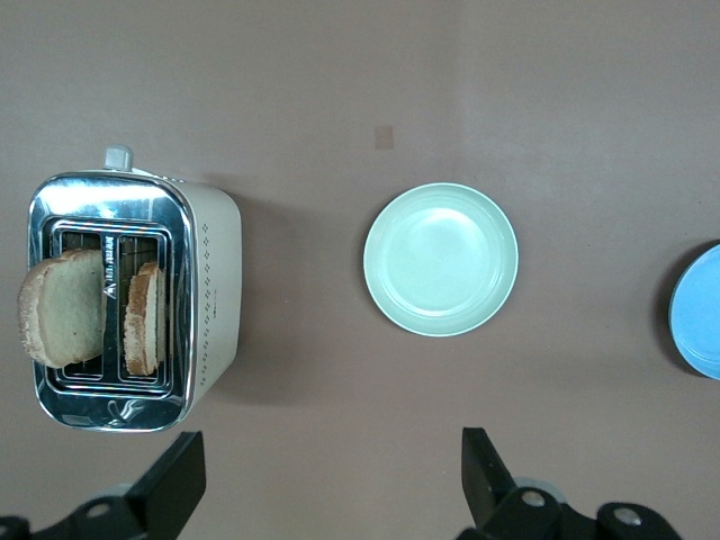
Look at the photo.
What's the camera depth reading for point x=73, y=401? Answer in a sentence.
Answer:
Point x=73, y=401 has a depth from the camera of 411 mm.
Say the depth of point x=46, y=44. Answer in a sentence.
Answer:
Relative to the camera, point x=46, y=44 sits at a depth of 538 mm.
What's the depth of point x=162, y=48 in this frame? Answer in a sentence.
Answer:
Point x=162, y=48 appears at a camera distance of 541 mm.
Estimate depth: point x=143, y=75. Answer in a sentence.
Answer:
Point x=143, y=75 sits 545 mm from the camera.
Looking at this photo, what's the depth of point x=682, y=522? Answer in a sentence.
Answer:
In this image, the depth of point x=682, y=522 is roughly 640 mm.
